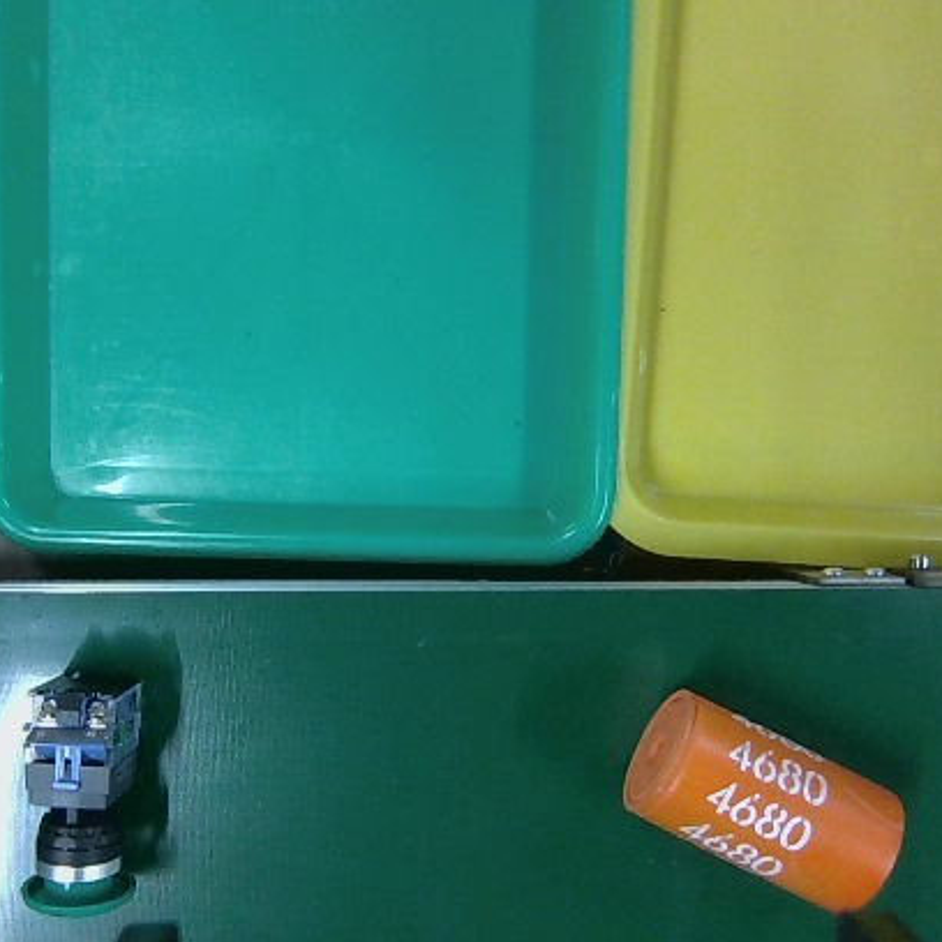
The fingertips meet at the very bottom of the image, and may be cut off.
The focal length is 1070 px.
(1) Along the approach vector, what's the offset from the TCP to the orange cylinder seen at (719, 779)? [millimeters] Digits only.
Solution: 185
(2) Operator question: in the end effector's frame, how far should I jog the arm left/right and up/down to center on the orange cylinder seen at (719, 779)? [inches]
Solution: right: 3.3; down: 1.4
